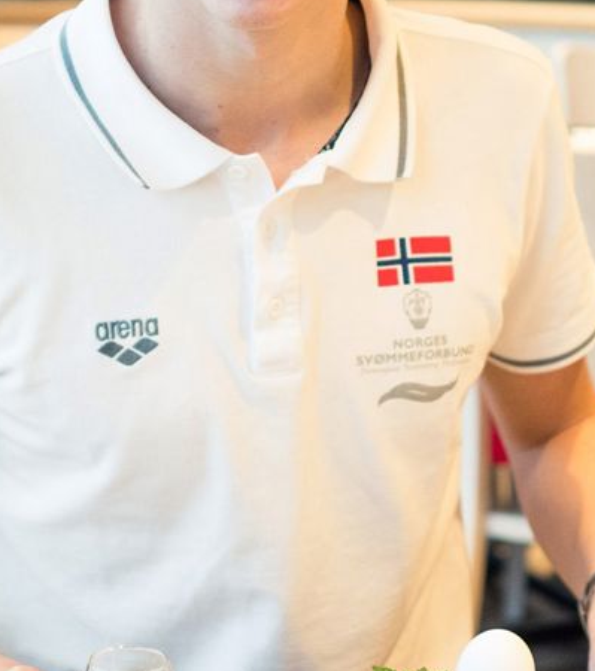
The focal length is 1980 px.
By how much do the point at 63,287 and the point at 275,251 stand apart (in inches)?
6.4

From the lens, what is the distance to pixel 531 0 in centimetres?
581

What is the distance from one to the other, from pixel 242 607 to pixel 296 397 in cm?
18

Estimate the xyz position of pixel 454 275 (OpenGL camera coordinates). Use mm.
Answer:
(126, 48, -1588)

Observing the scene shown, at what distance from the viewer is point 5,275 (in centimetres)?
149

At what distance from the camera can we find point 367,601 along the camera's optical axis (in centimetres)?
160

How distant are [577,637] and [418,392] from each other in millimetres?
2124

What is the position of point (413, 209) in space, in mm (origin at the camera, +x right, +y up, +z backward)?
(93, 101, -1588)

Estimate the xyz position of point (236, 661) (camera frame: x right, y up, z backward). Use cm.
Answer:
(-5, -26, -157)

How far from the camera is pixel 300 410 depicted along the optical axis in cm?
152

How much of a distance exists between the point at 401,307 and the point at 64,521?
309mm

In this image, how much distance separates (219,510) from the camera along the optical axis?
152cm

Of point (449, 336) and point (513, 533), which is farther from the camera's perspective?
point (513, 533)

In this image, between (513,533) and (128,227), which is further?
(513,533)

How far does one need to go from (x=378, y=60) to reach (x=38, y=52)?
28 centimetres

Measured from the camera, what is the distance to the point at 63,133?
4.98 feet

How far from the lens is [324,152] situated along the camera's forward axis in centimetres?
156

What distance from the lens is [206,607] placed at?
5.10 ft

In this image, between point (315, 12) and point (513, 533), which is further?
point (513, 533)

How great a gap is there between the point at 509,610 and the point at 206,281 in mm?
2327

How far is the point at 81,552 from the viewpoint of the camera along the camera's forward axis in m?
1.55
